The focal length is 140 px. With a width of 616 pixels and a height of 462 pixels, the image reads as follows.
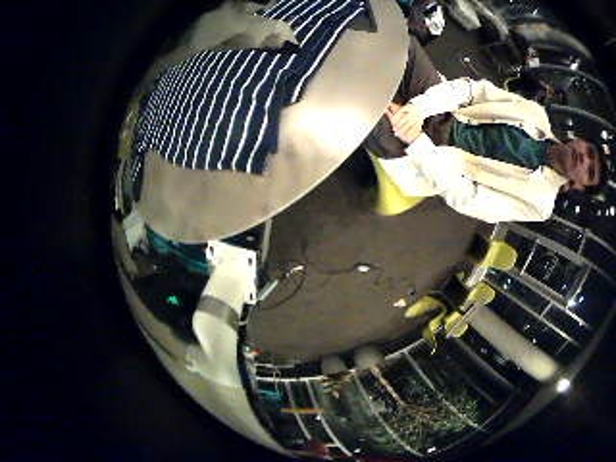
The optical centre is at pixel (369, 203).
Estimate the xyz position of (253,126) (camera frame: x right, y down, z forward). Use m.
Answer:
(-0.174, -0.116, 0.162)

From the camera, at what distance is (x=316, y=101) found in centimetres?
19.7

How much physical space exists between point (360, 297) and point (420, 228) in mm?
1009

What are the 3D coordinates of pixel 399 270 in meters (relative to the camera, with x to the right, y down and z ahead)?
(0.342, 0.762, 1.534)

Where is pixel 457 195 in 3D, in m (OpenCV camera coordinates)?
(0.289, -0.026, 0.431)

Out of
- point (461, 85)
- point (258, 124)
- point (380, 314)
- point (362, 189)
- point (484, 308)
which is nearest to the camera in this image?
point (258, 124)

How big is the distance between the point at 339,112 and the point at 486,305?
3.86m

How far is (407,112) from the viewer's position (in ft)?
1.33

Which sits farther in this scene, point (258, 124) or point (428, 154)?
point (428, 154)

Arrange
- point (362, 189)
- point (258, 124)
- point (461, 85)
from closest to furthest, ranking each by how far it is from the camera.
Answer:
point (258, 124) → point (461, 85) → point (362, 189)

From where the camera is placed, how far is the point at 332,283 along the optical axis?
1.23 m

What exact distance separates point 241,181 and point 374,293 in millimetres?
1713

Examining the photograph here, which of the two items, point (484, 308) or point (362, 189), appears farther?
point (484, 308)

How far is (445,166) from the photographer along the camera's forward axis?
0.41m

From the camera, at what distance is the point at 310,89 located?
0.19 meters

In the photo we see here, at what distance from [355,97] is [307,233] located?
994 millimetres

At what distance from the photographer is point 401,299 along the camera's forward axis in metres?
1.75

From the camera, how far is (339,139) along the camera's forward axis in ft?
0.76

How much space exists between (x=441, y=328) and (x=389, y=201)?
3.14 metres

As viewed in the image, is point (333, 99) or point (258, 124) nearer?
point (258, 124)

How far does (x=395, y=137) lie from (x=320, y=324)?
6.538 ft

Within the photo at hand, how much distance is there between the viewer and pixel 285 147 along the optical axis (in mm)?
200

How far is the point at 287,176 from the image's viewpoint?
0.21 metres
